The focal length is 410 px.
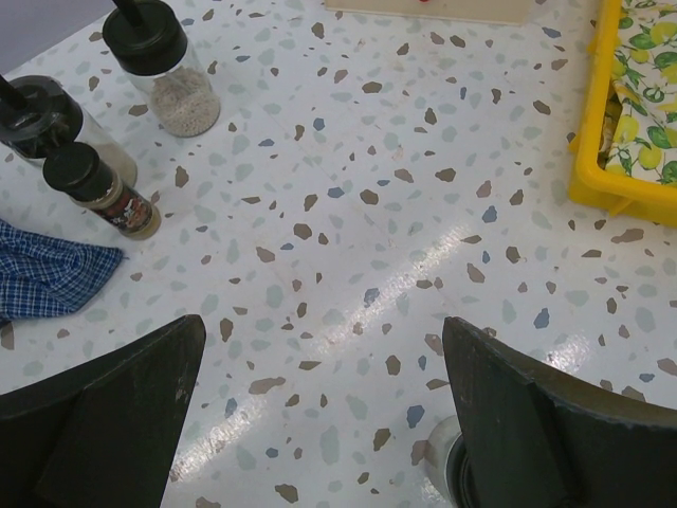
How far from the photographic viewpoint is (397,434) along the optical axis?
32.3 cm

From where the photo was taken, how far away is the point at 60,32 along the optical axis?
1.595 feet

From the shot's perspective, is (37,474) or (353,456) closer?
(37,474)

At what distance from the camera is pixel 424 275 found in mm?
365

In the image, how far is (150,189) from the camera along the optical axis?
40.8 cm

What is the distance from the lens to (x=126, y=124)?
43.5 centimetres

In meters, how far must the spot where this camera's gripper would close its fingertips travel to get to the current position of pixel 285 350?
0.21

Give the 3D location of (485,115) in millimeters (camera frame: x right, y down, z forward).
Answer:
(142, -144, 418)

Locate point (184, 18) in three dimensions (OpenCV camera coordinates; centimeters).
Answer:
(-19.0, -28.2, 48.2)

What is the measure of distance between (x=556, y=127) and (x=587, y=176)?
4.28 inches

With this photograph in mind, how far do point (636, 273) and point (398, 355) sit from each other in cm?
22.1

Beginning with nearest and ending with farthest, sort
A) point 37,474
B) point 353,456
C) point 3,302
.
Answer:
point 37,474, point 353,456, point 3,302

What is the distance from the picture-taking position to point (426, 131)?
414mm

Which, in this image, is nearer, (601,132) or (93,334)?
(601,132)

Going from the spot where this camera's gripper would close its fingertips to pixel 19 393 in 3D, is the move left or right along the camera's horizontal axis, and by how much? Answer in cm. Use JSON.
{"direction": "left", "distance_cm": 5.5}

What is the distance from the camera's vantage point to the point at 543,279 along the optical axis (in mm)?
358

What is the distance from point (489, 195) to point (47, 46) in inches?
20.97

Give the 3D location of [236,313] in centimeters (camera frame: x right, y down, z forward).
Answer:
(-9.5, 4.9, 36.2)

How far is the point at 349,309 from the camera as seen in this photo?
0.36 metres

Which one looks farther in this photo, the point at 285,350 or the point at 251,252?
the point at 251,252

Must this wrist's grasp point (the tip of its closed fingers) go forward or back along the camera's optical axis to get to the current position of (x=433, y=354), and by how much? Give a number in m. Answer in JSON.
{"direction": "forward", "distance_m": 0.194}

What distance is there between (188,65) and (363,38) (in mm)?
200

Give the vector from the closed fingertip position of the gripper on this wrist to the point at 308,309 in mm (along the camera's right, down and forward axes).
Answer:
(-24, 21, 212)

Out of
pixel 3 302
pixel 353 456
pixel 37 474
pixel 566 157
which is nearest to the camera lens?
pixel 37 474

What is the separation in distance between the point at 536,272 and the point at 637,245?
96 mm

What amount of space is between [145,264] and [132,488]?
1.049 ft

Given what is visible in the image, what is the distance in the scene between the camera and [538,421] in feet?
0.26
